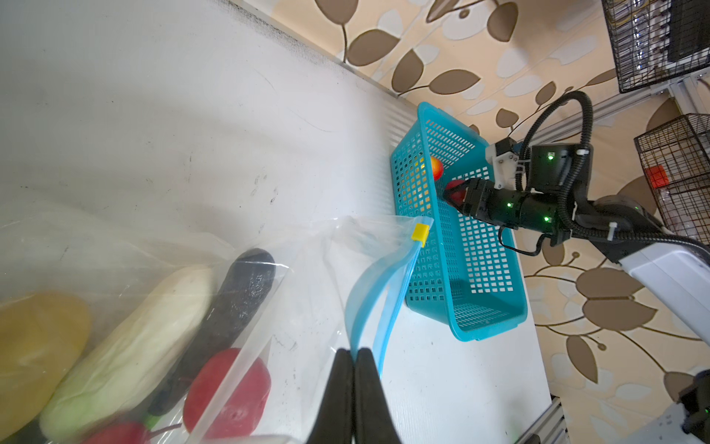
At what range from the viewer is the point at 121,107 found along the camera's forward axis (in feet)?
0.808

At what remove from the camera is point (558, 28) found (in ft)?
1.545

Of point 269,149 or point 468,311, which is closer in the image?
point 269,149

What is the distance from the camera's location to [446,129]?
0.466 meters

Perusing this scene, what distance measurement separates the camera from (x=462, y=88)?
1.957 feet

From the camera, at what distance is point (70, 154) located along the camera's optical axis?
0.216 metres

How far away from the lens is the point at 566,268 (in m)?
0.736

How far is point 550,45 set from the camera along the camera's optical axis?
0.504 m

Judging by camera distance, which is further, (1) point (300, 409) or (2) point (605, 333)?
(2) point (605, 333)

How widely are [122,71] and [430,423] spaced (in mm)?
590

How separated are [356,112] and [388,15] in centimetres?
15.6

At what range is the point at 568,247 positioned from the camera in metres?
0.738

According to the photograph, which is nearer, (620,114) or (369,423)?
(369,423)

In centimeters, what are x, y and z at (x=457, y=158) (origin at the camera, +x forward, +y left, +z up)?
(56.1, -23.4, 13.4)

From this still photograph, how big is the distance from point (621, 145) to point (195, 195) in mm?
992

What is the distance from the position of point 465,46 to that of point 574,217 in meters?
0.370

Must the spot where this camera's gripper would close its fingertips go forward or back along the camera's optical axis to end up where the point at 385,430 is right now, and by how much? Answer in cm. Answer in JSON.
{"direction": "back", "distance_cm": 3.3}

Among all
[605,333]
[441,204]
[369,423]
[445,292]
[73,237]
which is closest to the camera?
[369,423]

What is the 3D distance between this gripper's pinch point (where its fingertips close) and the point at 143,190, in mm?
265

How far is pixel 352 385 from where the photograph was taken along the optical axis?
7.7 cm

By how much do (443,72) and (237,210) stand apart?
1.696 feet

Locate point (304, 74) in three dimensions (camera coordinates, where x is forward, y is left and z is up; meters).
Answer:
(0.408, 0.082, 0.227)

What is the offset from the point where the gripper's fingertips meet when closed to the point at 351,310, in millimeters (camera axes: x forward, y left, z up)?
(15, 0, 14)

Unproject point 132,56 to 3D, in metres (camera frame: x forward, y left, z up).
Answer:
(0.263, 0.237, 0.165)

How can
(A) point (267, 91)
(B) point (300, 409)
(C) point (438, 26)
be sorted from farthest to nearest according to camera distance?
(C) point (438, 26) > (A) point (267, 91) > (B) point (300, 409)

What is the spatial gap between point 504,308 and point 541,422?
38.3cm

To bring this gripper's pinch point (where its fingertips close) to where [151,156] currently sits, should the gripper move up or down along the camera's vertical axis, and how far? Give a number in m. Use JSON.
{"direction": "up", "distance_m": 0.113}
